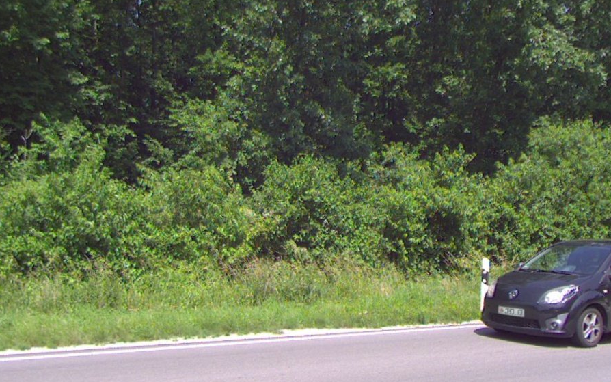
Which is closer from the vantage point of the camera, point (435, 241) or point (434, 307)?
point (434, 307)

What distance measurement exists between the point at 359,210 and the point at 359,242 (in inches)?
29.4

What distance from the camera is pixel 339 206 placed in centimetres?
1726

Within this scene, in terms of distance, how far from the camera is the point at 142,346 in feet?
26.1

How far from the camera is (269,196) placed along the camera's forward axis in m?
16.3

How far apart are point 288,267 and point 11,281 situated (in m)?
5.01

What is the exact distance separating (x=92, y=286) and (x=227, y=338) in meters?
3.28

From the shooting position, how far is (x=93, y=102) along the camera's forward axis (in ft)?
122

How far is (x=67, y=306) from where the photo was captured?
1014cm

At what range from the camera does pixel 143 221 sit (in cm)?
1423

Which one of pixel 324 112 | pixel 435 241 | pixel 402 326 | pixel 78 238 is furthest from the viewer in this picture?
pixel 324 112

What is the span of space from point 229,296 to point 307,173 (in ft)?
15.5

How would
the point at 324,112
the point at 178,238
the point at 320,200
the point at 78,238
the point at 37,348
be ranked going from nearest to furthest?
the point at 37,348 < the point at 78,238 < the point at 178,238 < the point at 320,200 < the point at 324,112

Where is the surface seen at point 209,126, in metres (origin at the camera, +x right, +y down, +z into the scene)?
(-3.49, -2.23, 24.25)

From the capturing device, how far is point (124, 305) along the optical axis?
10727 mm

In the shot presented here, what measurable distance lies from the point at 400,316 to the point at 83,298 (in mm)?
5370

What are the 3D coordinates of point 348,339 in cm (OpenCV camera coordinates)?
(56, 189, 885)

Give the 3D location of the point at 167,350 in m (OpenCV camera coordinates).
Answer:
(-1.59, 1.76, 7.56)

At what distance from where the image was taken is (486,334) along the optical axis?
31.7 ft

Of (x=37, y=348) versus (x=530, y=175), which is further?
(x=530, y=175)

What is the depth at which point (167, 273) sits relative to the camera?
13.7 m

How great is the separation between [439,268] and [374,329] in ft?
29.4

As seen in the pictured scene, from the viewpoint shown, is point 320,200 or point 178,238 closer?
point 178,238
